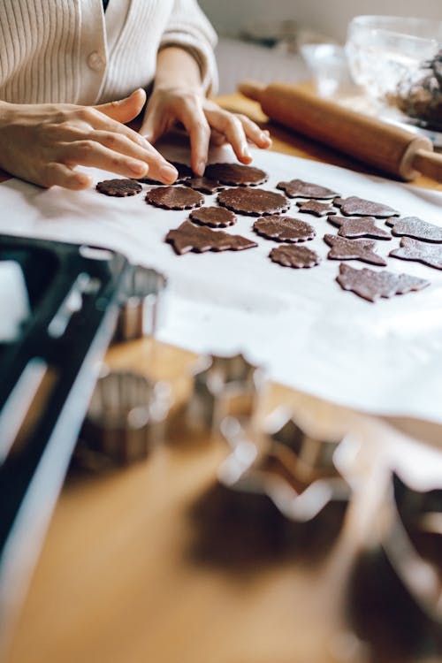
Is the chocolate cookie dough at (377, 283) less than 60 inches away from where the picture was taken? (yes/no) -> Yes
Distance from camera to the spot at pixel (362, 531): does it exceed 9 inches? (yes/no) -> Yes
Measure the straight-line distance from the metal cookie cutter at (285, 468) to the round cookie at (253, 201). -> 13.3 inches
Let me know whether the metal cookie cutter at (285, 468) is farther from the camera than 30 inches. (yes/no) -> No
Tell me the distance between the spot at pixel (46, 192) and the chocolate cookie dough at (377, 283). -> 11.0 inches
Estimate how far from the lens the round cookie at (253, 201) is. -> 30.6 inches
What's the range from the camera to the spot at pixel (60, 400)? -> 18.0 inches
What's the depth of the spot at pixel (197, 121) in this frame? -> 33.5 inches
